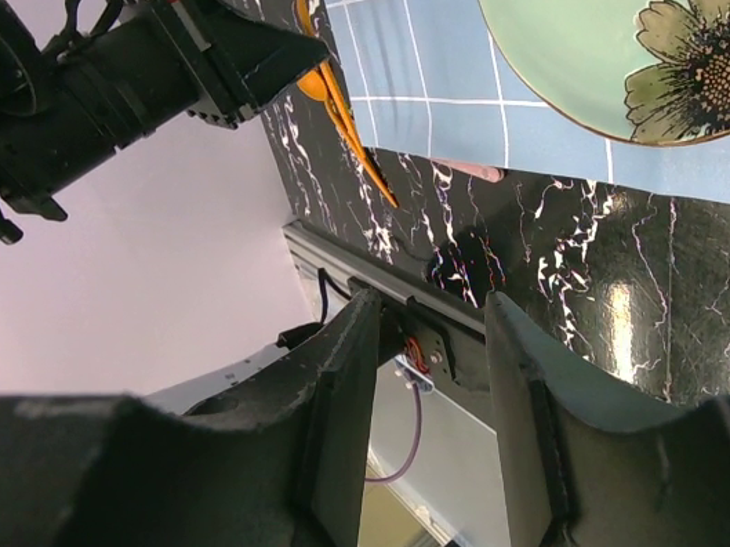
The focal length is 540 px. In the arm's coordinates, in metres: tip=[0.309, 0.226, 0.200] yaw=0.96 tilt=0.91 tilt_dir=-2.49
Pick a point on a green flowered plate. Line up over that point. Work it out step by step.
Green flowered plate: at (667, 17)
Going straight down, the gripper lands at: (723, 132)
Error right in the image ≈ -0.045 m
Error up in the image ≈ 0.037 m
Image right, in the arm's axes = (cos(yaw), sin(yaw)) = (cos(0.96), sin(0.96)) = (0.574, 0.819)
Image up, in the arm's axes = (-sin(yaw), cos(yaw)) = (-0.819, 0.574)
Move = error right · image right + error up · image up = -0.045 · (0.574, 0.819) + 0.037 · (-0.819, 0.574) = (-0.056, -0.016) m
New position = tip + move = (0.309, 0.226) + (-0.056, -0.016) = (0.253, 0.210) m
Length of the move = √((-0.056)² + (-0.016)²) = 0.058 m
Lined up before the move (within 0.02 m)? 0.058 ≥ 0.02, so no
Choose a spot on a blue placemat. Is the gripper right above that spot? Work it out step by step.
Blue placemat: at (433, 89)
Going straight down, the gripper lands at: (723, 132)
Error right in the image ≈ -0.224 m
Error up in the image ≈ -0.053 m (as if seen from straight overhead; perspective puts the point's pixel above the landing spot)
Image right, in the arm's axes = (cos(yaw), sin(yaw)) = (cos(0.96), sin(0.96)) = (0.574, 0.819)
Image up, in the arm's axes = (-sin(yaw), cos(yaw)) = (-0.819, 0.574)
Move = error right · image right + error up · image up = -0.224 · (0.574, 0.819) + (-0.053) · (-0.819, 0.574) = (-0.085, -0.214) m
New position = tip + move = (0.309, 0.226) + (-0.085, -0.214) = (0.224, 0.012) m
Length of the move = √((-0.085)² + (-0.214)²) = 0.230 m
Lined up (within 0.02 m)? 0.230 ≥ 0.02, so no
